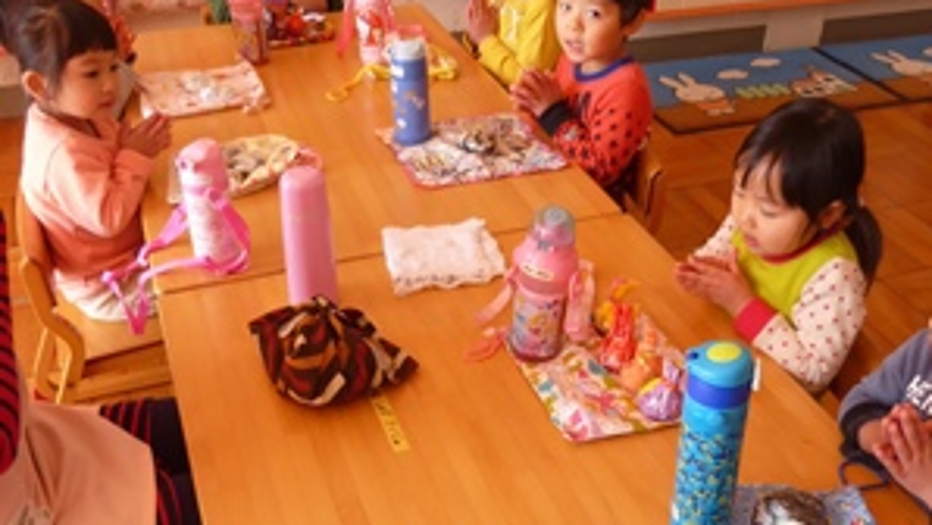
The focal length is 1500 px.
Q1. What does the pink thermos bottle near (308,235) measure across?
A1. 6 cm

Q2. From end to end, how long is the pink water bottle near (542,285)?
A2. 18 cm

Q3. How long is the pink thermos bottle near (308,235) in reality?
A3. 16 cm

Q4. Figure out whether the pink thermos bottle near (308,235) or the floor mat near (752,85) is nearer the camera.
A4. The pink thermos bottle

